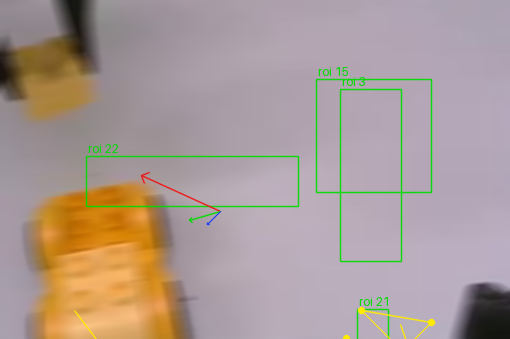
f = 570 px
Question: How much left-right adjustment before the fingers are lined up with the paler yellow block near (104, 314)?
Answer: Left 0.030 metres.

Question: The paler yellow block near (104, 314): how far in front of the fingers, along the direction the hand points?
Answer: 0.093 metres.

